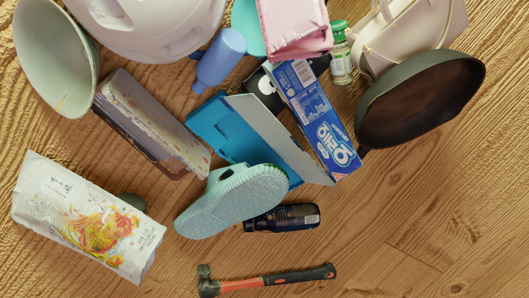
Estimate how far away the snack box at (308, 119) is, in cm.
59.3
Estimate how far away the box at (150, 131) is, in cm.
62.9
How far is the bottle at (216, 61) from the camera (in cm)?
59.9
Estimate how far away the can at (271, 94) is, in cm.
62.6
